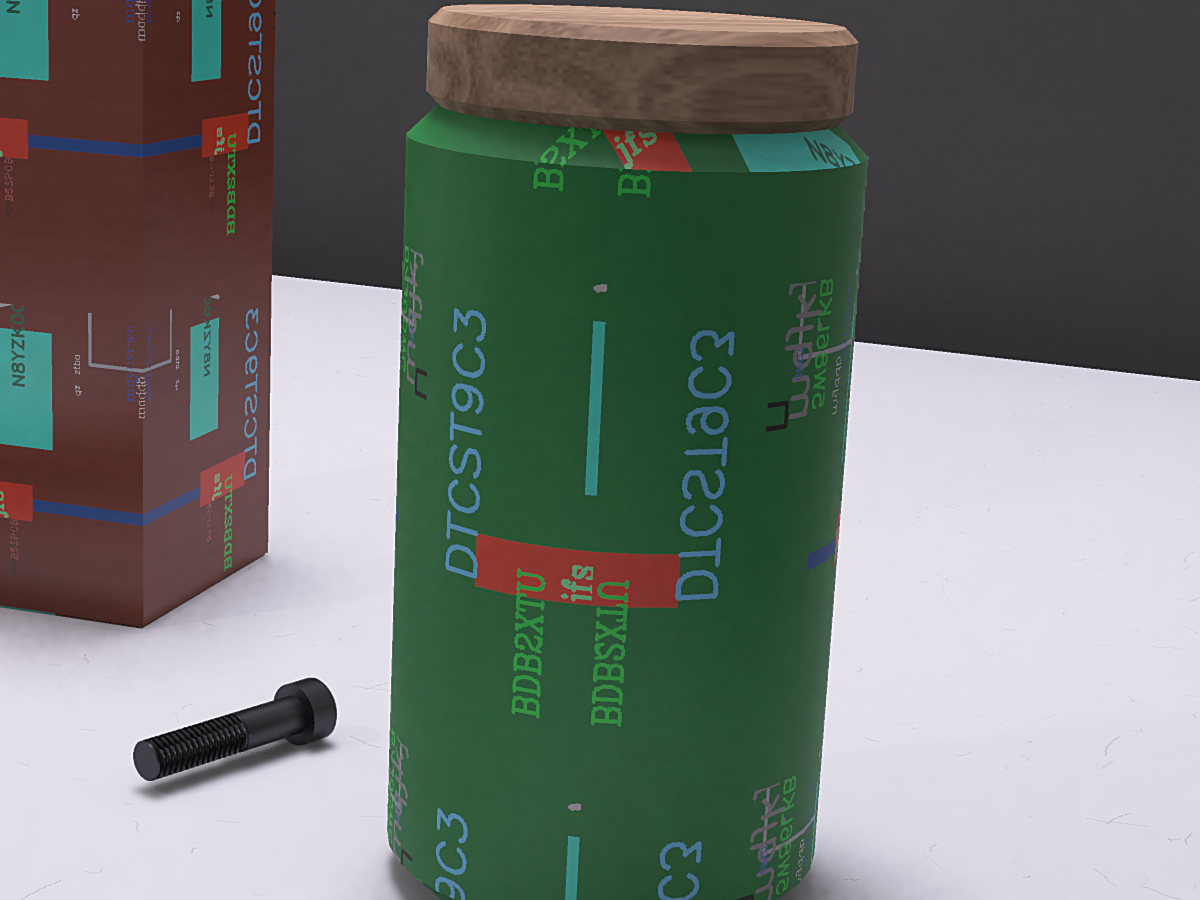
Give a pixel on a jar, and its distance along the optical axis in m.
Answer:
[620,451], 0.330 m

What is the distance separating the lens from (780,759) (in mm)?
355

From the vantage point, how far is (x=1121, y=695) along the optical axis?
1.594 feet

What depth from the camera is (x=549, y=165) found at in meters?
0.322

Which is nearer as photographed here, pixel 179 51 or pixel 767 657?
pixel 767 657

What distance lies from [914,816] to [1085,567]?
0.186 metres

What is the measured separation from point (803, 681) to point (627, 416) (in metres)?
0.058

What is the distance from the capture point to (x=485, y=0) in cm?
96.2

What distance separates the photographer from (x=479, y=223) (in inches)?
13.00

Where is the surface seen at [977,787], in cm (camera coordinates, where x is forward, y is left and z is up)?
(43.0, -7.4, -6.6)

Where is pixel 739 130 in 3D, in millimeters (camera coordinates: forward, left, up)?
(326, -21, 47)

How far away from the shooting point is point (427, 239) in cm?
34.1

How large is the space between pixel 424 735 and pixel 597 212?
0.304 ft

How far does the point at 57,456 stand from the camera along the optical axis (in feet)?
1.617

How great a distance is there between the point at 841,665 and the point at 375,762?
12.0 cm

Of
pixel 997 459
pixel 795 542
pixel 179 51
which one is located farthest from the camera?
pixel 997 459

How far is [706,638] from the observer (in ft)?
1.115

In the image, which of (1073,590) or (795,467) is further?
(1073,590)
